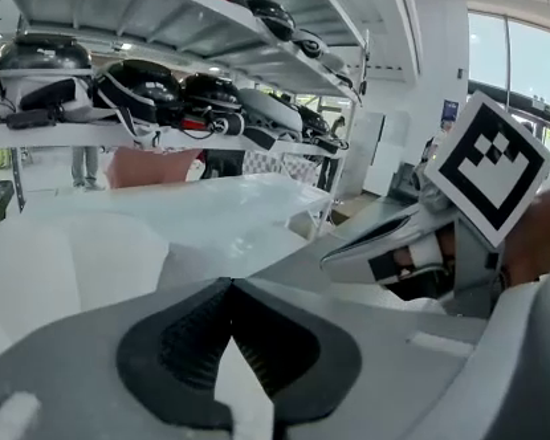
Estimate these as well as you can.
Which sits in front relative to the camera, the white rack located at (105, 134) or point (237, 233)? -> white rack located at (105, 134)
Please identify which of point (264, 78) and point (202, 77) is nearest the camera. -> point (202, 77)
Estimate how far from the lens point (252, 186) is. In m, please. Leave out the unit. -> 1.41
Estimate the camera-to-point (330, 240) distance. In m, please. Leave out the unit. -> 1.72
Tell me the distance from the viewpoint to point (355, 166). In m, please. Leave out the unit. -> 3.78
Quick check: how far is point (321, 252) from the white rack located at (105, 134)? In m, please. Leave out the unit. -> 1.46
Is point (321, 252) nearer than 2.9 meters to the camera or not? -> yes
